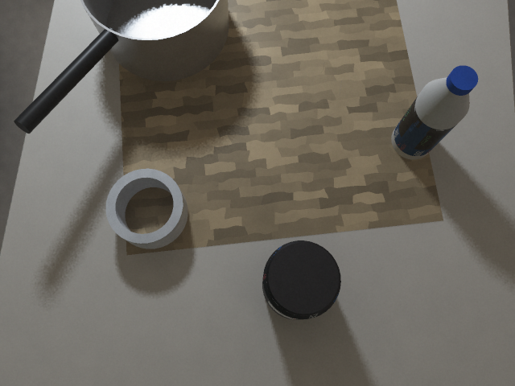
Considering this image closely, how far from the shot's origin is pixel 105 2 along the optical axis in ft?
2.438

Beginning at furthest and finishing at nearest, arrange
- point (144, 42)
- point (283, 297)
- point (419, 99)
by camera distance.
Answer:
point (144, 42) > point (419, 99) > point (283, 297)

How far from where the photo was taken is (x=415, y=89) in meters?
0.730

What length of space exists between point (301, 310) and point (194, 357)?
0.187 meters

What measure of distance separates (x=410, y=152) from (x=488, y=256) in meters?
0.176

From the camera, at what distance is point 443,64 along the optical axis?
74.1cm

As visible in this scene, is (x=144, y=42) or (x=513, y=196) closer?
(x=144, y=42)

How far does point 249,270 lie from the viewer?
0.660m

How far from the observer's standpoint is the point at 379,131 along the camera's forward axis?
0.712 meters

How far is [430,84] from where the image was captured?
22.73 inches

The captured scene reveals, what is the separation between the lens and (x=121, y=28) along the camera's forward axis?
0.753 metres

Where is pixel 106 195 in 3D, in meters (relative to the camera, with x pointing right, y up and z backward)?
(-0.214, -0.004, -0.688)

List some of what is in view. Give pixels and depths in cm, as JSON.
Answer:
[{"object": "jar", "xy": [301, 281], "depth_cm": 53.7}]

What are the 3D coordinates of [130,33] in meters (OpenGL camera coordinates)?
(-0.196, 0.247, -0.751)

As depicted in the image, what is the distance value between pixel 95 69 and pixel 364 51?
0.413 m

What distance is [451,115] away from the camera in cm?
56.4

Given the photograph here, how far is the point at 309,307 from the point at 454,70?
0.304 m

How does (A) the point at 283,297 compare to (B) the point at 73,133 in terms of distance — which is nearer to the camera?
(A) the point at 283,297
